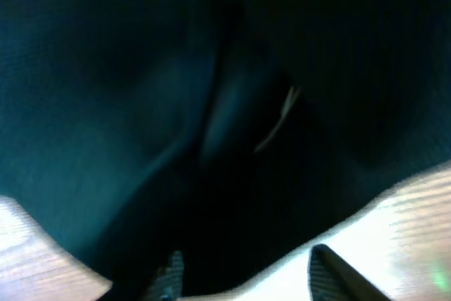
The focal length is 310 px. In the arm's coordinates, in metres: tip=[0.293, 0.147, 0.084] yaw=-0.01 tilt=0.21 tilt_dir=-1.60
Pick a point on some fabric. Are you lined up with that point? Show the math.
Fabric: pixel (120, 79)
Going straight down, the gripper lands at: (245, 116)
Gap right in the picture ~ -0.066 m
Gap up in the picture ~ 0.018 m
Picture right, in the arm's axes = (cos(yaw), sin(yaw)) = (cos(-0.01), sin(-0.01)) = (1.000, -0.010)
Picture up, in the arm's axes = (-sin(yaw), cos(yaw)) = (0.010, 1.000)
Move = gap right * picture right + gap up * picture up = -0.066 * (1.000, -0.010) + 0.018 * (0.010, 1.000) = (-0.066, 0.019) m
Target = tip + move = (0.293, 0.147) + (-0.066, 0.019) = (0.227, 0.166) m
Length of the move = sqrt((-0.066)**2 + 0.019**2) = 0.069 m
Lined up (within 0.02 m)? 0.069 >= 0.02, so no
